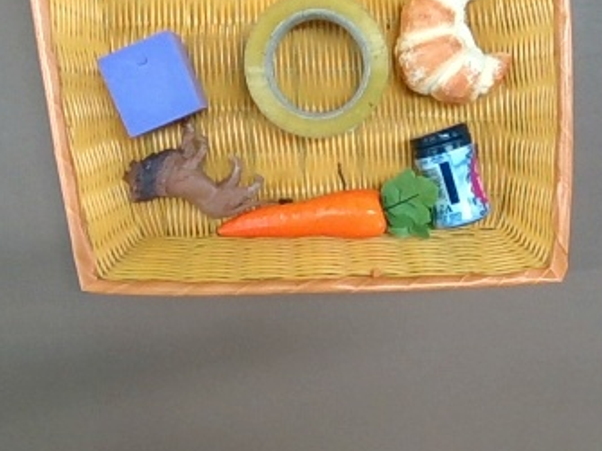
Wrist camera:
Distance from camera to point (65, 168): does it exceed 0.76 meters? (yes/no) no
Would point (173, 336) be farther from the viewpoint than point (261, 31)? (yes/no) yes
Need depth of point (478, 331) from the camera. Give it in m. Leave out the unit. 0.615
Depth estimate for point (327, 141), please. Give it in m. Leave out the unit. 0.598
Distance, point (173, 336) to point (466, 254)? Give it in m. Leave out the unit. 0.270
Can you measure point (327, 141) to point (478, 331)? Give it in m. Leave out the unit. 0.217
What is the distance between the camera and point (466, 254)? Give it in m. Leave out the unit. 0.573
